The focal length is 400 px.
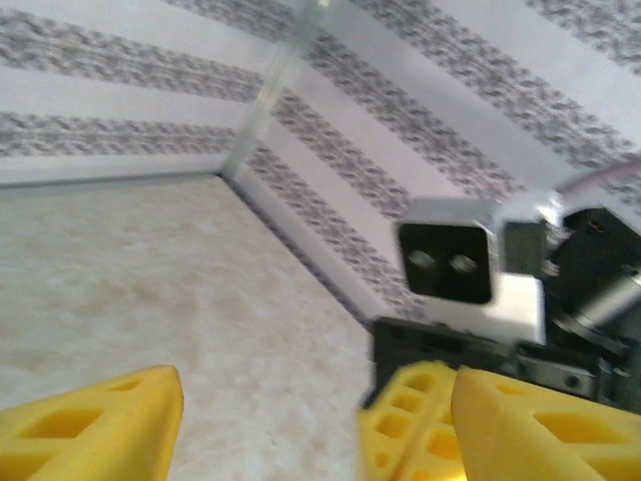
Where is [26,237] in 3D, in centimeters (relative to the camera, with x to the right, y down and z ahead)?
(-38.0, -0.8, 51.5)

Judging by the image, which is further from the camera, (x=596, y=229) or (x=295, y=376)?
(x=295, y=376)

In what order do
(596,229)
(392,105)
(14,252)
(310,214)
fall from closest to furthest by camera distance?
(596,229)
(14,252)
(392,105)
(310,214)

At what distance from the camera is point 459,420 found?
0.091 m

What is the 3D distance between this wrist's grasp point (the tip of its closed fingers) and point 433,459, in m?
0.065

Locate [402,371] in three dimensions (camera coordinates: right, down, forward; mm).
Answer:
(37, 54, 166)

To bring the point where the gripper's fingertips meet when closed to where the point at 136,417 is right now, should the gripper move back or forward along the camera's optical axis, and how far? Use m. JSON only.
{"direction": "back", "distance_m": 0.022}

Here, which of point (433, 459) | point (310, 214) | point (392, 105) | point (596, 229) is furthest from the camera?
point (310, 214)

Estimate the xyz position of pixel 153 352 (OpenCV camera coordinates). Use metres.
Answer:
(-0.203, 0.137, 0.496)

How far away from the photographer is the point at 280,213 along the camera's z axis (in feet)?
2.963

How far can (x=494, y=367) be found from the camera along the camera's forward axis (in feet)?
0.520

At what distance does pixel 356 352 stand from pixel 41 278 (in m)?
0.494

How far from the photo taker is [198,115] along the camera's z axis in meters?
0.770

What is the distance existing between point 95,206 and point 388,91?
54.2 centimetres

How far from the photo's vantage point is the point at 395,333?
0.199m

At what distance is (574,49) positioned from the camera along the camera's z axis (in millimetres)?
570

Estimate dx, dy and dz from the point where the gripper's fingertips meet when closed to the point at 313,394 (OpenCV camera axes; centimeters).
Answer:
(-0.1, 19.0, 49.3)

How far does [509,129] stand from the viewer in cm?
63.7

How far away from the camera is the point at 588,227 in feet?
0.709

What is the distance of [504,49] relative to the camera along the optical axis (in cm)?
61.6

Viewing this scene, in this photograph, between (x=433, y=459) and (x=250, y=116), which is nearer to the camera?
(x=433, y=459)

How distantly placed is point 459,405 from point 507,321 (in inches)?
4.26

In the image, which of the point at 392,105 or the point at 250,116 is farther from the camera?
the point at 250,116

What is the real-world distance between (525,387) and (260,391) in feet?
1.657

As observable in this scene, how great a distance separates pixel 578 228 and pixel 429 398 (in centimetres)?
14.3

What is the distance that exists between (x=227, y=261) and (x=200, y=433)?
1.024 ft

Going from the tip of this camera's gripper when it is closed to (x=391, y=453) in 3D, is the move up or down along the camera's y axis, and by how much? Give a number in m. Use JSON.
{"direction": "down", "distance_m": 0.038}
